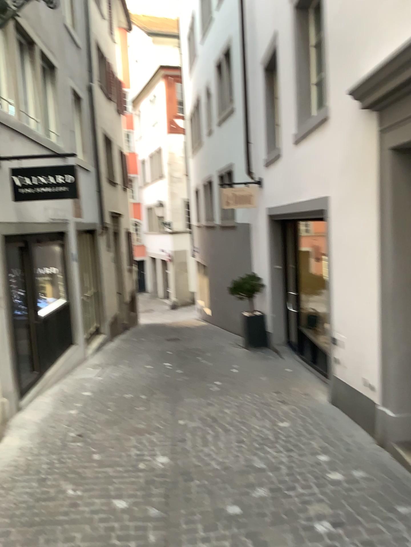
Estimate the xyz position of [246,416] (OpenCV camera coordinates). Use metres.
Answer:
(0.41, 1.50, 4.75)

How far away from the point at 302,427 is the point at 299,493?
1.25 metres

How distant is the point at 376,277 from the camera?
3.71 m

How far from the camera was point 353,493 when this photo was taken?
120 inches

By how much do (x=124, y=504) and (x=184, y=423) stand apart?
5.30 ft

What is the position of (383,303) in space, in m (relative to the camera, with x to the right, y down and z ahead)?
(1.40, 0.25, 3.63)

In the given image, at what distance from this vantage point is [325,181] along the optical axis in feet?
15.3

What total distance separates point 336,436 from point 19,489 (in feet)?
8.59

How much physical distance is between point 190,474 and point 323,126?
3.48 metres

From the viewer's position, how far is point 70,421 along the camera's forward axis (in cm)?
485

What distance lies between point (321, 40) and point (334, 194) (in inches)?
62.1

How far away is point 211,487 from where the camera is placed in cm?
329

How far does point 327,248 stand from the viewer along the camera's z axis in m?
4.80

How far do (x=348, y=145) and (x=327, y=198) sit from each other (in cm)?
66

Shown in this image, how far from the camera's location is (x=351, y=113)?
13.2 feet

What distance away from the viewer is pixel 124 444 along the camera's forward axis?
417 cm

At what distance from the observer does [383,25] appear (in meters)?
3.32

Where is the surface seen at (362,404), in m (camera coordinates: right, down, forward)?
(1.44, 1.23, 4.25)
